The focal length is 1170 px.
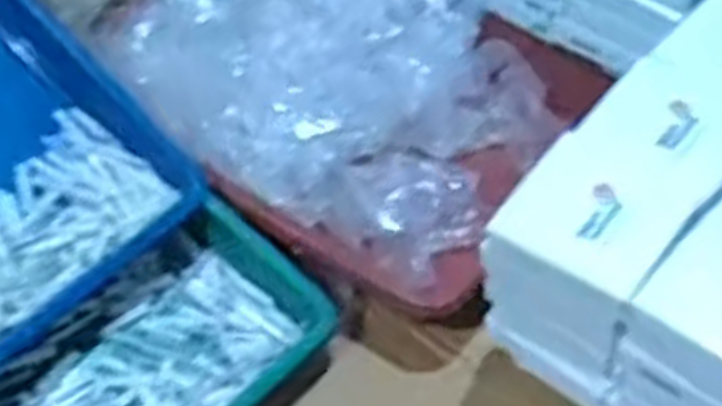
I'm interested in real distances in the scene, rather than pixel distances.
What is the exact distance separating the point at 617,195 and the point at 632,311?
6.9 cm

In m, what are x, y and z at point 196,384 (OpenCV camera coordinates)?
(-0.096, 0.106, 0.696)

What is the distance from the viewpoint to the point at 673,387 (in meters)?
0.622

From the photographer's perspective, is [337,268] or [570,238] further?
[337,268]

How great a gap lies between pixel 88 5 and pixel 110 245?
20.7cm

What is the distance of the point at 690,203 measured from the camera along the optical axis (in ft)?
2.059

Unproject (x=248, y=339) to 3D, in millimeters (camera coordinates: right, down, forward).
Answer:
(-68, 83, 720)

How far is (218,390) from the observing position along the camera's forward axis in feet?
2.278

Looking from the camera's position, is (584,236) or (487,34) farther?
(487,34)

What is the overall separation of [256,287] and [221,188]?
2.60 inches

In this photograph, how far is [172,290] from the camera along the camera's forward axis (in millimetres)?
737

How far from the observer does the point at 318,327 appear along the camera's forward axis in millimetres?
725

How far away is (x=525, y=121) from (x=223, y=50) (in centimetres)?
22.3

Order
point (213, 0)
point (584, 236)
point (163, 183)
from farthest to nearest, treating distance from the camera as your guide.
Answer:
point (213, 0) > point (163, 183) > point (584, 236)

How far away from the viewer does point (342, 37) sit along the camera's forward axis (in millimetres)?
829

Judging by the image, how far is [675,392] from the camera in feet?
2.049

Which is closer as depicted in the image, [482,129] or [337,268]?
[337,268]

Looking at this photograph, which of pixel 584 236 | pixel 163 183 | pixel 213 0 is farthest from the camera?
pixel 213 0

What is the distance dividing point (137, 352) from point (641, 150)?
31.8cm

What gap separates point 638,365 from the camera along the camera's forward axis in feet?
2.064

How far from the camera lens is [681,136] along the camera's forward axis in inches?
26.27

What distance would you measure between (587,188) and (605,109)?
0.071 meters

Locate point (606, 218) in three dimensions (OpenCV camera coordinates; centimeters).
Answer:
(13.1, 0.8, 62.0)
